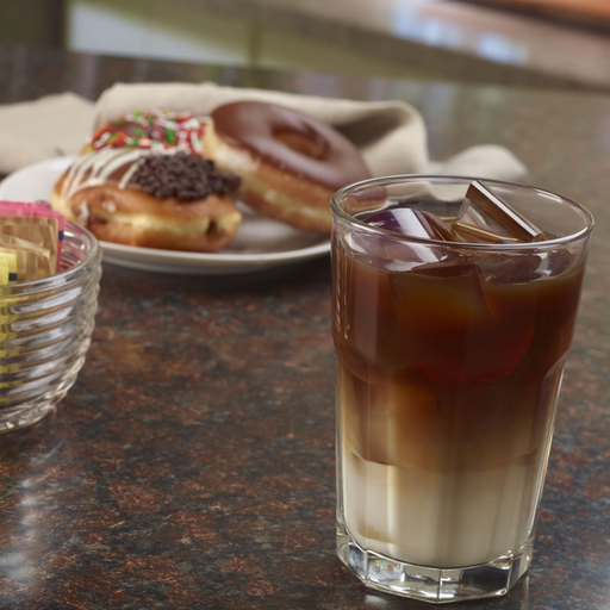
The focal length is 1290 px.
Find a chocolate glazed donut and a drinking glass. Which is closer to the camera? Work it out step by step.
Chocolate glazed donut: at (284, 161), depth ~ 69.5 cm
Drinking glass: at (446, 386), depth ~ 41.1 cm
Comparison: 41.1 < 69.5
Closer: drinking glass
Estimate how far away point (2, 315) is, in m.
0.47
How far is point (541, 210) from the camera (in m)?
0.43
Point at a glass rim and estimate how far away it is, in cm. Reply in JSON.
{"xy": [447, 243], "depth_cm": 39.6}
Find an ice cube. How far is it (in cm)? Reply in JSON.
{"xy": [405, 223], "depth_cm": 41.4}
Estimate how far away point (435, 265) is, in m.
0.40
